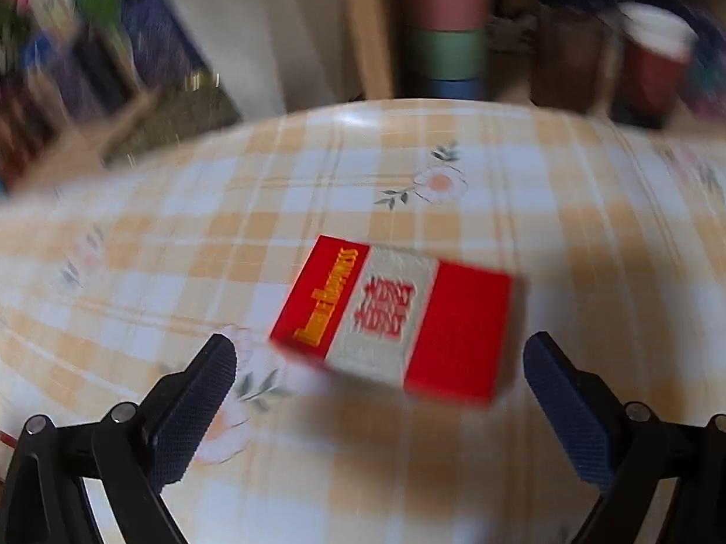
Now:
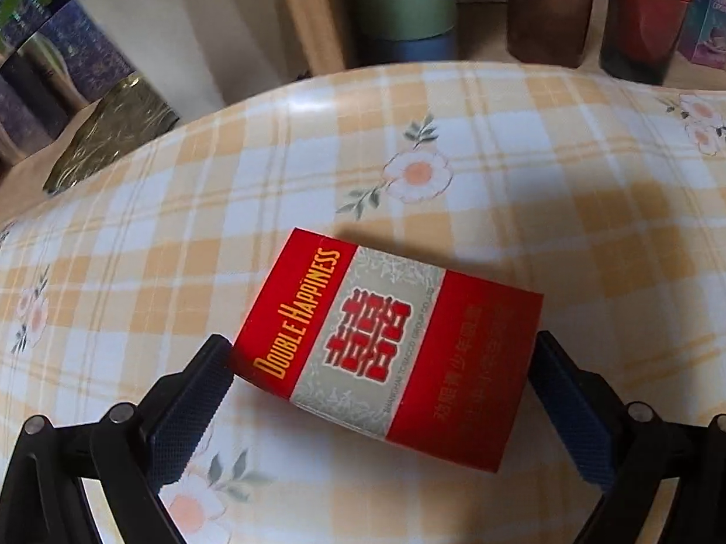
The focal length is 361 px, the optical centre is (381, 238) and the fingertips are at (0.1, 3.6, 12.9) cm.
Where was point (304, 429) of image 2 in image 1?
[326, 372]
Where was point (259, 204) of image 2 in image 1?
[313, 191]
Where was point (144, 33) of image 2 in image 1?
[227, 42]
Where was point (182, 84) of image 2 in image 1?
[252, 89]
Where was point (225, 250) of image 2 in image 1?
[281, 222]
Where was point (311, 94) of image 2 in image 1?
[363, 114]
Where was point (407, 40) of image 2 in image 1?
[444, 79]
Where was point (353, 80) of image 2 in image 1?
[397, 107]
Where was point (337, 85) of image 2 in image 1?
[384, 110]
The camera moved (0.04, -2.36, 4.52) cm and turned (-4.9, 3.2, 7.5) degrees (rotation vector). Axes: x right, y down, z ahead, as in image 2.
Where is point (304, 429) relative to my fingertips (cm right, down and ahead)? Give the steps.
Same point in image 1: (326, 372)
Lens distortion: too large to triangulate
Depth ≈ 11.0 cm
Right of the camera ≈ -2.7 cm
Down from the camera ≈ 6.6 cm
Offset = (right, down, depth) - fingertips = (-2.7, 6.6, 11.0) - (0.1, 3.6, 12.9) = (-2.8, 3.0, -1.9) cm
Between the fingers? no
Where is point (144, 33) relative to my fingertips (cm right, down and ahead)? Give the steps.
Same point in image 1: (227, 42)
Lens distortion: too large to triangulate
Depth ≈ 15.9 cm
Right of the camera ≈ -14.5 cm
Down from the camera ≈ -12.6 cm
Offset = (right, down, depth) - fingertips = (-14.5, -12.6, 15.9) - (0.1, 3.6, 12.9) = (-14.6, -16.2, 3.0) cm
Between the fingers? no
